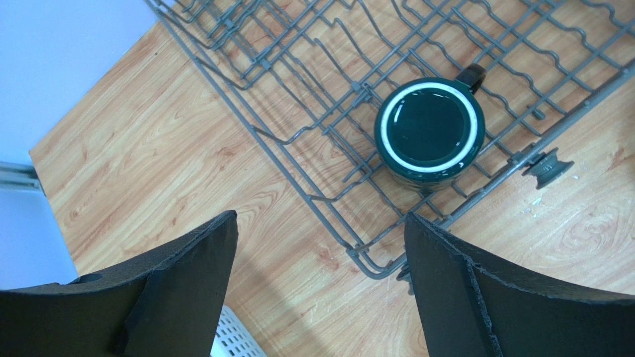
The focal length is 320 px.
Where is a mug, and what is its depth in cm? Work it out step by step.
Location: (430, 120)
Edges: (377, 149), (484, 119)
Size in pixels = √((484 − 377)² + (149 − 119)²) = 111 px
Actual size ≈ 7.9 cm
Distance = focal length × actual size / size in pixels = 320 × 7.9 / 111 = 22.8 cm
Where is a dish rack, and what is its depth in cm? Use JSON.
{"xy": [303, 61], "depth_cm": 38.7}
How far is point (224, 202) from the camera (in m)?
0.40
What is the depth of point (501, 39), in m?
0.31
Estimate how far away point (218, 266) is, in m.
0.12
